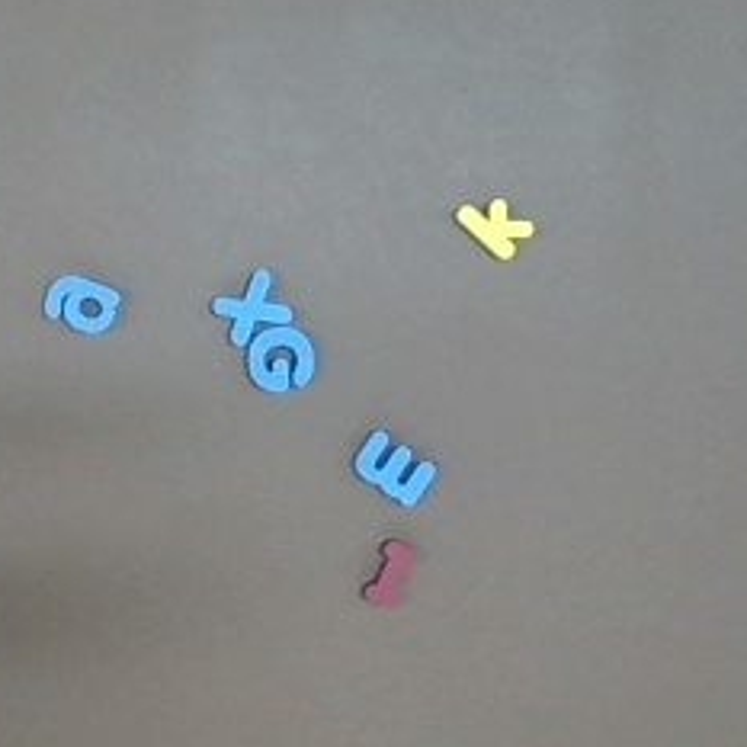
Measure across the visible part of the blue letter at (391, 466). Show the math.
True span ~ 3.8 cm
Opposite edges: (361, 446), (425, 489)
Span in pixels = sqrt((425 - 361)**2 + (489 - 446)**2) = 77 px
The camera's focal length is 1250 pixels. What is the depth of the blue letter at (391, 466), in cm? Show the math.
Distance = focal length * true span / span in pixels = 1250 * 3.8 / 77 = 61.7 cm
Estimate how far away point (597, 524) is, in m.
0.613
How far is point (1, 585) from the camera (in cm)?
60.3
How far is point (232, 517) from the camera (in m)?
0.605
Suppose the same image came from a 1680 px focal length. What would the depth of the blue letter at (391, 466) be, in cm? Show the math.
Distance = focal length * true span / span in pixels = 1680 * 3.8 / 77 = 82.9 cm
